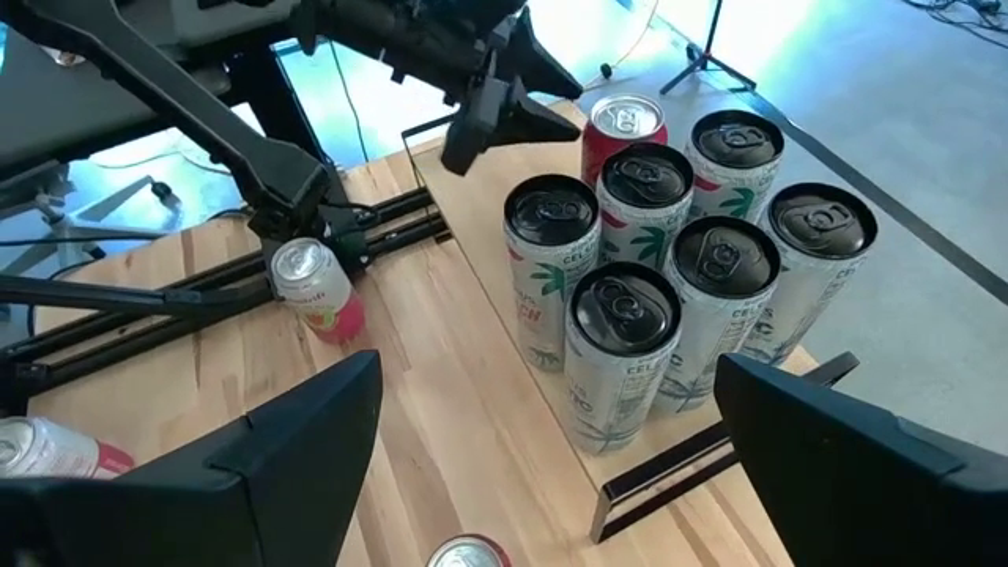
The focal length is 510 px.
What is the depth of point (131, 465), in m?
0.521
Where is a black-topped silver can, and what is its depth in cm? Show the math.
Position in the image: (624, 309)
Endpoints: (568, 356), (670, 360)
Span in pixels = sqrt((670 - 568)^2 + (360 - 356)^2) = 102 px
Physical span: about 5.1 cm
Distance from the camera = focal length * physical span / span in pixels = 510 * 5.1 / 102 = 25.5 cm
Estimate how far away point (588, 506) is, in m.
0.478
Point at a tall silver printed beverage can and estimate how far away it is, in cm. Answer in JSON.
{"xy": [552, 205], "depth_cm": 29.5}
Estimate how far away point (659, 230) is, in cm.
29.7
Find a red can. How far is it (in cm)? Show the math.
Position in the image: (627, 117)
Endpoints: (583, 152), (659, 107)
Span in pixels = sqrt((659 - 583)^2 + (152 - 107)^2) = 88 px
Physical span: about 6.7 cm
Distance from the camera = focal length * physical span / span in pixels = 510 * 6.7 / 88 = 38.8 cm
